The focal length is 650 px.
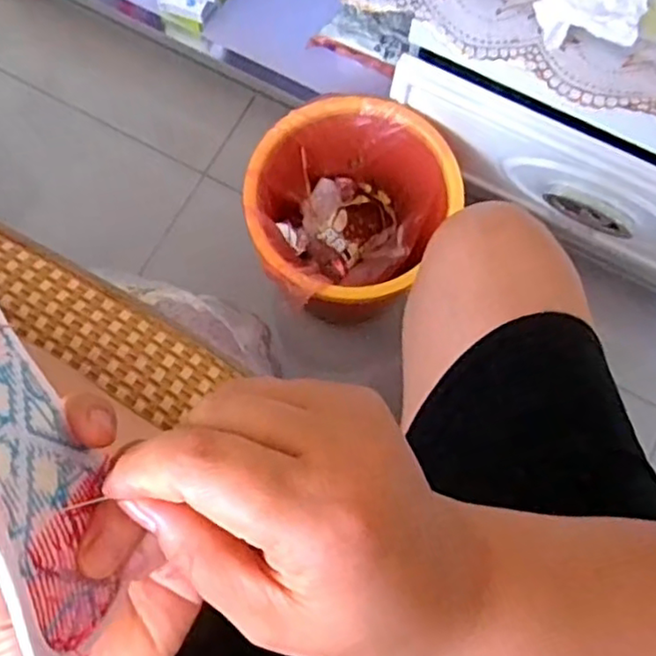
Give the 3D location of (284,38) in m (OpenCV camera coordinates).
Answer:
(-0.066, -0.438, 0.962)

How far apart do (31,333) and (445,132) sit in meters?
0.541

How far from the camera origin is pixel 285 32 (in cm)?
95.8

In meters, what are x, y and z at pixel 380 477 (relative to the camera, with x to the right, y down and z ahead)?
(0.015, 0.043, 0.188)

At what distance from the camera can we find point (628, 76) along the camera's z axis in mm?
596

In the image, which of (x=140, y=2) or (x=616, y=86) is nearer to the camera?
(x=616, y=86)

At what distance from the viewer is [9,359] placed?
212 mm

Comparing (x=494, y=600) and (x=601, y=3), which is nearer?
(x=494, y=600)

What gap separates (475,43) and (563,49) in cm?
8.5

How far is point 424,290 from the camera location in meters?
0.548

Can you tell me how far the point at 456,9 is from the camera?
61.5 cm

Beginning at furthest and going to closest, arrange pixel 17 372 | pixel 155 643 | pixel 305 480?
pixel 155 643 → pixel 17 372 → pixel 305 480

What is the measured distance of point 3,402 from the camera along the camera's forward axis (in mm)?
199

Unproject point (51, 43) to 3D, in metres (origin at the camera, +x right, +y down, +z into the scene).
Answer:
(-0.671, -0.689, 1.520)

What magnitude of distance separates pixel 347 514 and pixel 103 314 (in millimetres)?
461

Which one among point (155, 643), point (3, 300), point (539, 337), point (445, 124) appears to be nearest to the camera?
point (155, 643)

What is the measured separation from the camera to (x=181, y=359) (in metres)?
0.570

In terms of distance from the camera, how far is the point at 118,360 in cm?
55.9

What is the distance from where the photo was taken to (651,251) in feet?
2.748

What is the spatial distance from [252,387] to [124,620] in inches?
4.56

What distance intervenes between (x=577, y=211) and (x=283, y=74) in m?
0.490

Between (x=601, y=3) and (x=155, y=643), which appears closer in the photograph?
(x=155, y=643)

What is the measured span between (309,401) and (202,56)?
942 mm
